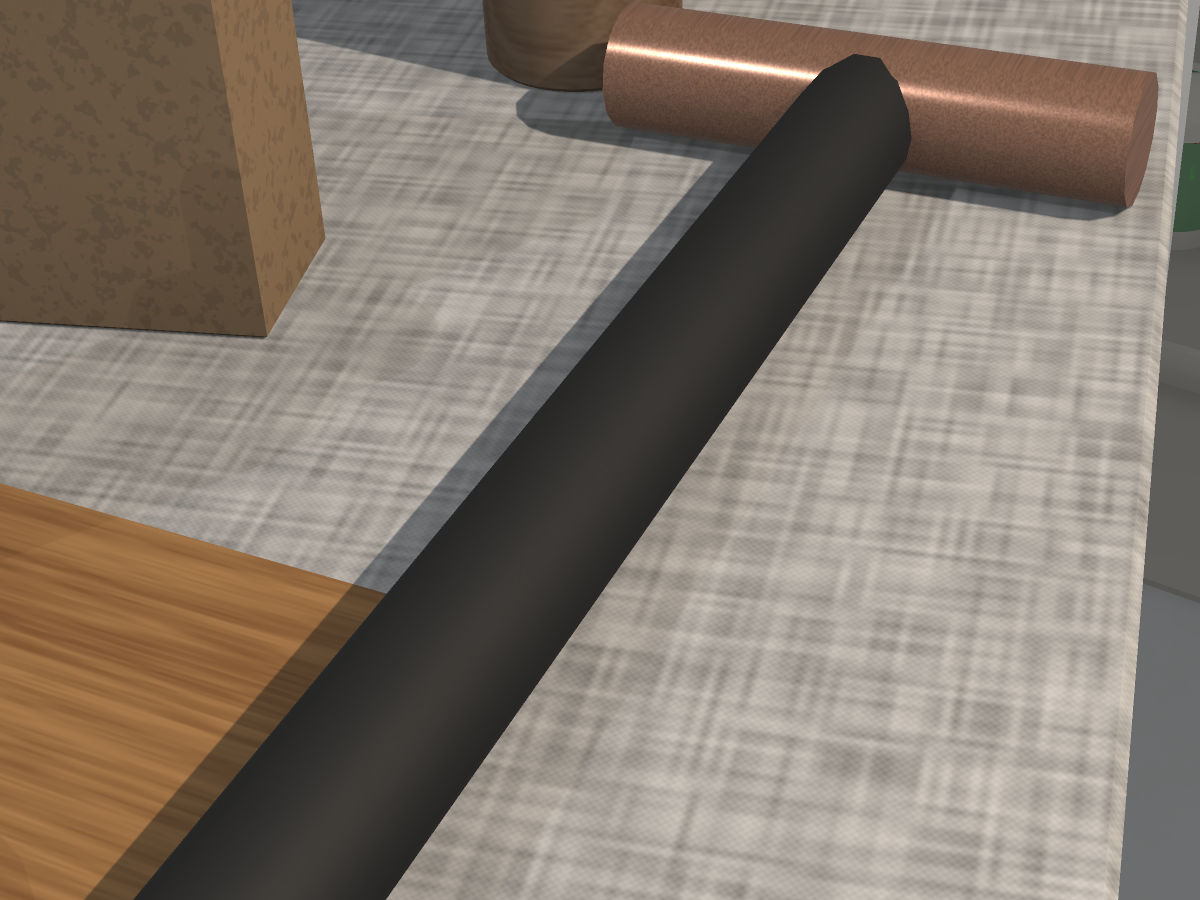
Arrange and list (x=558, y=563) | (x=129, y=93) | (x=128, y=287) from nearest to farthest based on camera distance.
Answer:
(x=558, y=563)
(x=129, y=93)
(x=128, y=287)

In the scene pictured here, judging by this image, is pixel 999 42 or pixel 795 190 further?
pixel 999 42

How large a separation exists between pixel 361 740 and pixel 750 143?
0.209 metres

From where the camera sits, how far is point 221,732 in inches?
12.04

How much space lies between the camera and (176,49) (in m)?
0.362

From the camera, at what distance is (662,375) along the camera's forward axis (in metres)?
0.334

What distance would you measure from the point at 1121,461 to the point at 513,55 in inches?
7.37

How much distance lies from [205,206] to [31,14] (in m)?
0.044

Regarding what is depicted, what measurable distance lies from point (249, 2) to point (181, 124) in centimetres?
2.5

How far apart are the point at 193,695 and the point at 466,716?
0.055m

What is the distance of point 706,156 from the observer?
446mm

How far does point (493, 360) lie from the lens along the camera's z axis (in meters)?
0.384

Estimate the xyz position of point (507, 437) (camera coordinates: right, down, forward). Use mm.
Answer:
(-16, -2, 364)

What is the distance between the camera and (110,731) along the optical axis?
0.307 m

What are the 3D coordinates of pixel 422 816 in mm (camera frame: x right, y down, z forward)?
(-23, 47, 270)

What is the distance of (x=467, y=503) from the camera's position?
1.015ft

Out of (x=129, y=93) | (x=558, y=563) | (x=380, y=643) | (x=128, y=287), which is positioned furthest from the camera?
(x=128, y=287)

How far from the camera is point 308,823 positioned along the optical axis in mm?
256

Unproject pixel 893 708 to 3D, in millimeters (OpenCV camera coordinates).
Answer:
(42, 37, 303)

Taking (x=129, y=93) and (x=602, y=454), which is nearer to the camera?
(x=602, y=454)

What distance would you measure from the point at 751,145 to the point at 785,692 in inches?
6.55

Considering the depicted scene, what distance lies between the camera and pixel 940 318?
0.388m

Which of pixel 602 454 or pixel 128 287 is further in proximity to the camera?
pixel 128 287
